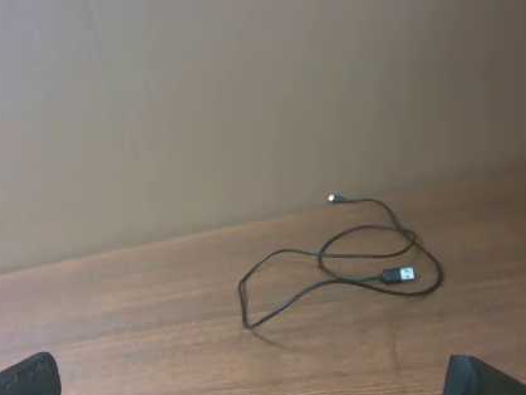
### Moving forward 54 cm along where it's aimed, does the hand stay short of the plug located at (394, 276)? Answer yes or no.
No

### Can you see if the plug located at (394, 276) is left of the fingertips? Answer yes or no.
No

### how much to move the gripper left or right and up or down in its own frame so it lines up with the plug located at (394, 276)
13.8 cm to the right; 15.0 cm down

